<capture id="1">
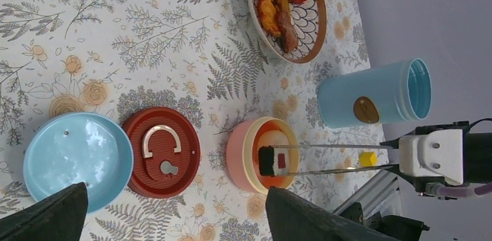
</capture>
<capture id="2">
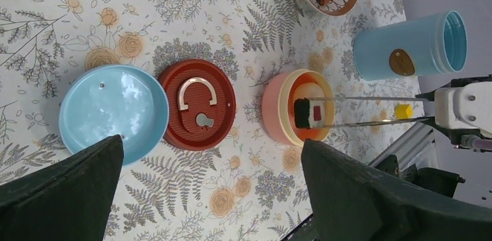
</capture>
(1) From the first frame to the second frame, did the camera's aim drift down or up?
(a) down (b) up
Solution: a
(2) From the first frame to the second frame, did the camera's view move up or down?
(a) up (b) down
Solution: b
